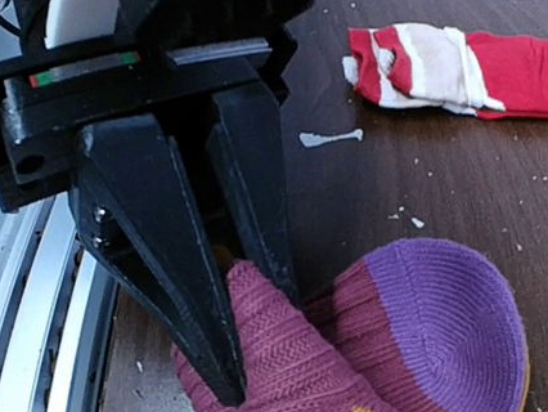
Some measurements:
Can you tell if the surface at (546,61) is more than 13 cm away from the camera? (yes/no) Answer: Yes.
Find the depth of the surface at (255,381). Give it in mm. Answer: Looks like 98 mm.
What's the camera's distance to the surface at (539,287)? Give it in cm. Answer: 14.8 cm from the camera.
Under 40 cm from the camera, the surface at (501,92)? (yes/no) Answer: Yes.
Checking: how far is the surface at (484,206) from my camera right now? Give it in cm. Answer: Maybe 17.5 cm.
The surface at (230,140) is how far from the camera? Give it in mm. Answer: The surface at (230,140) sits about 112 mm away.
